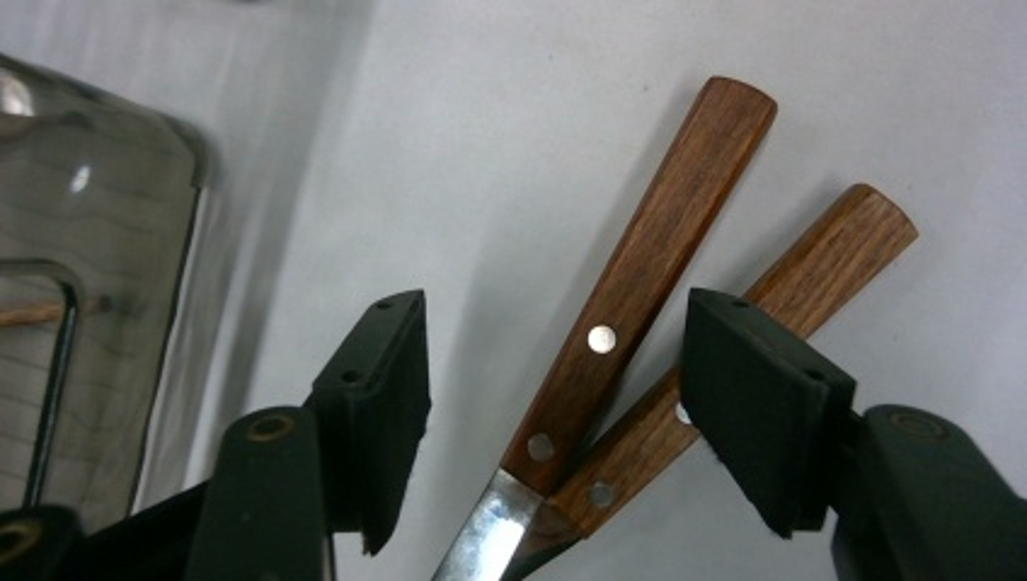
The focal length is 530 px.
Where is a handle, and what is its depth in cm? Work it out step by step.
Location: (730, 117)
Endpoints: (520, 479), (747, 87)
Span in the image = √((747 - 520)² + (479 - 87)²) = 453 px
True span ≈ 9.6 cm
Depth = focal length · true span / span in the image = 530 · 9.6 / 453 = 11.2 cm
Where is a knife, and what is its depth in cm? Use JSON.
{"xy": [861, 236], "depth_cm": 10.8}
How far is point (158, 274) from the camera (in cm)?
12.2
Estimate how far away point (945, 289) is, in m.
0.118
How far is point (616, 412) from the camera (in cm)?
12.5
